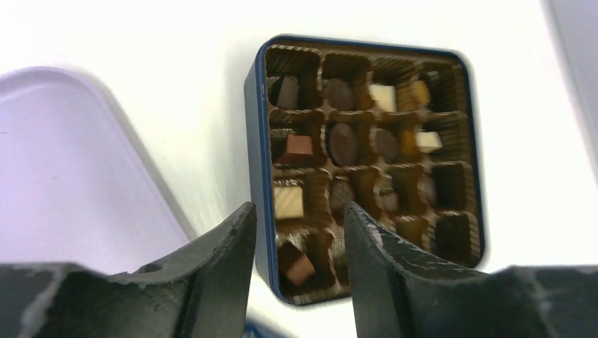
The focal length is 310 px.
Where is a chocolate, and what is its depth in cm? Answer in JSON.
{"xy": [341, 137], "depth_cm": 24.5}
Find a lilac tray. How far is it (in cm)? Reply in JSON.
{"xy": [88, 215], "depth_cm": 20.7}
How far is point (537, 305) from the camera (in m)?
0.032
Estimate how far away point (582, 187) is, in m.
0.381
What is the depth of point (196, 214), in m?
0.230
